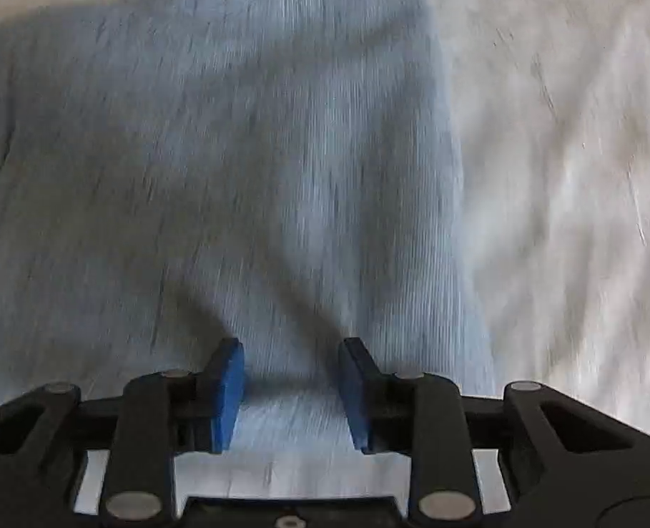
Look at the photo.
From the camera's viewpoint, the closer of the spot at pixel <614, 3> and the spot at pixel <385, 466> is the spot at pixel <385, 466>.
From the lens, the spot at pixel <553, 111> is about 0.231 metres away.
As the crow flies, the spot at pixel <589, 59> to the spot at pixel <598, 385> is 0.166 metres.
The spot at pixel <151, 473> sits 0.065 metres from the camera.
